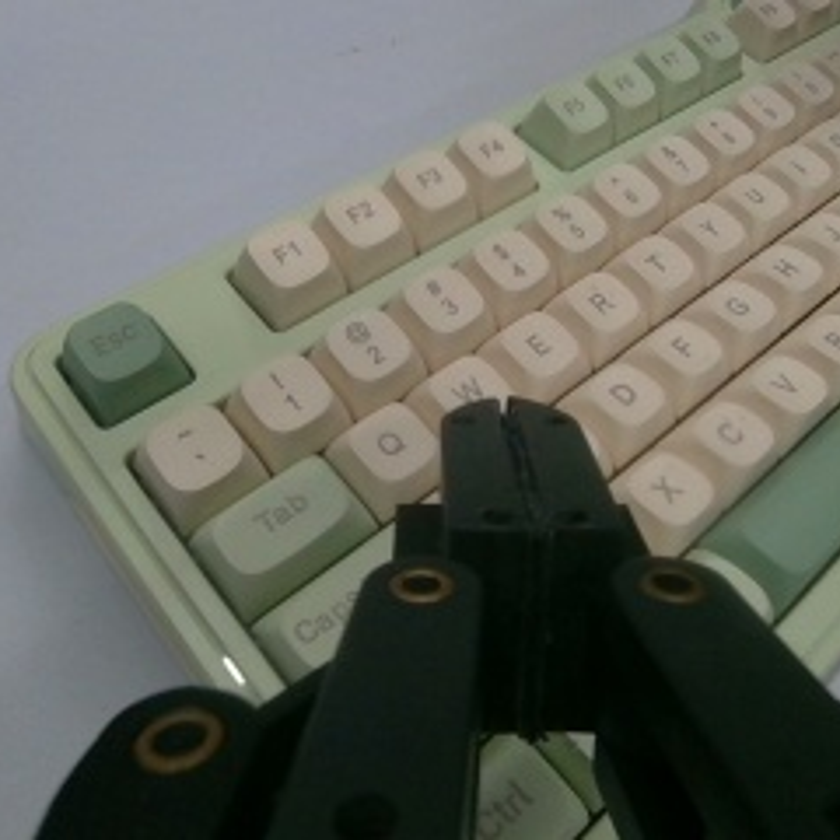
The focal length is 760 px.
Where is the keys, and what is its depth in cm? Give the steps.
Location: (593, 351)
Edge pixels: (578, 285), (625, 342)
Span in the image = sqrt((625 - 578)^2 + (342 - 285)^2) = 74 px
Physical span: about 1.6 cm
Depth = focal length * physical span / span in the image = 760 * 1.6 / 74 = 16.4 cm
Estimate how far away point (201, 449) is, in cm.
12.9
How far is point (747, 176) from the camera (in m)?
0.19
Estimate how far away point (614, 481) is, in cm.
14.3
